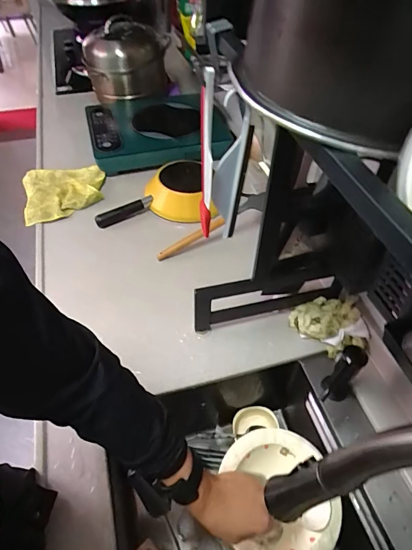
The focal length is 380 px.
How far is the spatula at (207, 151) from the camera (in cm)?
43.0
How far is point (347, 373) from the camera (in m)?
0.600
